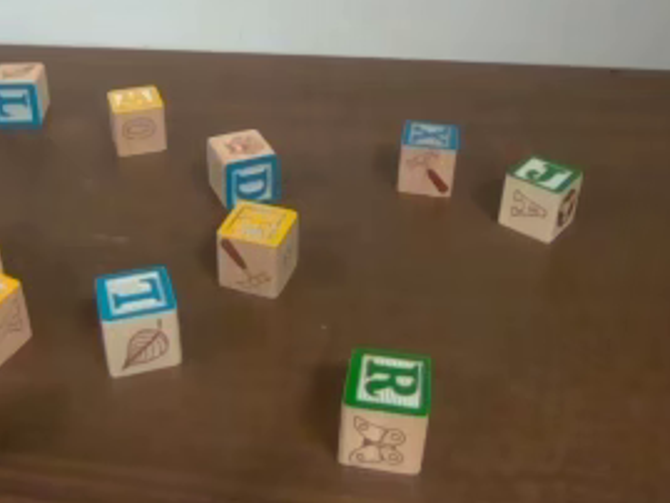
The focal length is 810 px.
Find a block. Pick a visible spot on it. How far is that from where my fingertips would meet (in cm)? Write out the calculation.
Where the fingertips would meet: pixel (282, 443), depth ~ 9.5 cm
Block: pixel (387, 374), depth ~ 29.5 cm
Forward = object depth - fingertip depth = 29.5 - 9.5 = 20.0 cm
Right of the fingertips ~ 3.8 cm
Down from the fingertips ~ 4.8 cm
Total distance = sqrt(forward**2 + right**2 + down**2) = sqrt(20.0**2 + 3.8**2 + 4.8**2) = 20.9 cm
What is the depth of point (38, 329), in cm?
35.9
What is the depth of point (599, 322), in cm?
37.0
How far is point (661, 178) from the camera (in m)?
0.486
